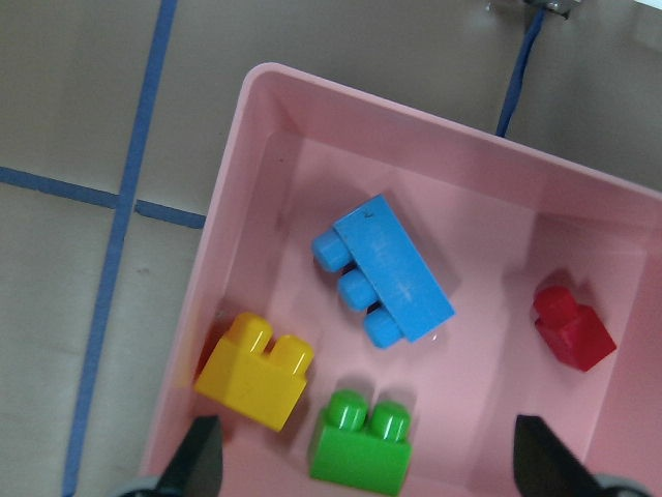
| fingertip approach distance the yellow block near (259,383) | 143 mm |
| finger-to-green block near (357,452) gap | 174 mm |
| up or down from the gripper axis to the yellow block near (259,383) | Down |
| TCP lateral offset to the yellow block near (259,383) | Left: 61 mm |
